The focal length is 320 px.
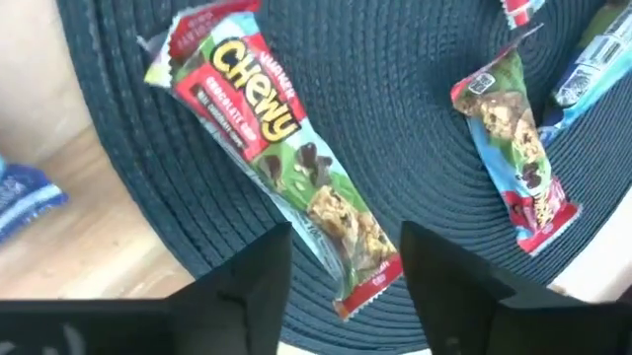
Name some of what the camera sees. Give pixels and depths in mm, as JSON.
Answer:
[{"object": "red-and-green Chewy bar", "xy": [281, 148], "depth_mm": 103}]

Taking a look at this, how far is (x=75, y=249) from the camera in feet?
0.35

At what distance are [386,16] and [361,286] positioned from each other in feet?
0.35

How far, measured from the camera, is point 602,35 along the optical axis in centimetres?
16.0

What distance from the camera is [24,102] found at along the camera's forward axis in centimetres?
9.0

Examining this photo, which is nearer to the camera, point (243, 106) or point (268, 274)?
point (268, 274)

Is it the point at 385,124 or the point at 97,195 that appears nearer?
the point at 97,195

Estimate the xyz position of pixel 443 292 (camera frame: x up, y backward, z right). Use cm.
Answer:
(-2.7, -7.7, 3.0)

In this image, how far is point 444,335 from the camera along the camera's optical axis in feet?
0.25

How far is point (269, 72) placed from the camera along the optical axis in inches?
3.87

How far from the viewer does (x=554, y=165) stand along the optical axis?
0.663 ft

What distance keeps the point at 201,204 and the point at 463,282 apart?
9.0cm

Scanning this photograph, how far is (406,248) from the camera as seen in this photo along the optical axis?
0.327 ft

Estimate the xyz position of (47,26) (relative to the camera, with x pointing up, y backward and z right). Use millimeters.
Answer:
(42, -87, -74)

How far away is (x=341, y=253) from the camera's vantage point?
0.390ft

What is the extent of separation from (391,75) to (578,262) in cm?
24.8

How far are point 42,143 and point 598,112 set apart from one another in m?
0.29

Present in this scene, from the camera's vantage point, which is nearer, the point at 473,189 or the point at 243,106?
the point at 243,106
